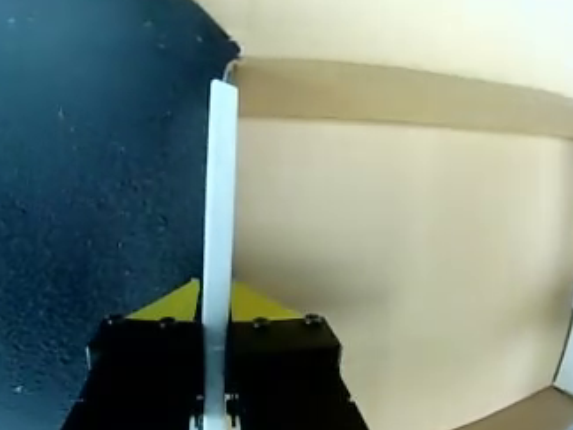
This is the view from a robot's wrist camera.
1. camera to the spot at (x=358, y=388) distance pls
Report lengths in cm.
Its depth is about 13.6 centimeters.
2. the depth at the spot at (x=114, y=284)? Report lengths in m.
The camera is 0.109 meters from the spot at (x=114, y=284).
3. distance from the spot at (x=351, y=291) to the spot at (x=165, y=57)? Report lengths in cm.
Just about 10.1 centimeters.
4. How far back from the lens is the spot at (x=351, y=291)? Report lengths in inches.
Maybe 5.1 inches.
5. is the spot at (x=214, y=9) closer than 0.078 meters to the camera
no
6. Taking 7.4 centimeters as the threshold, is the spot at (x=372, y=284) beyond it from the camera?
yes
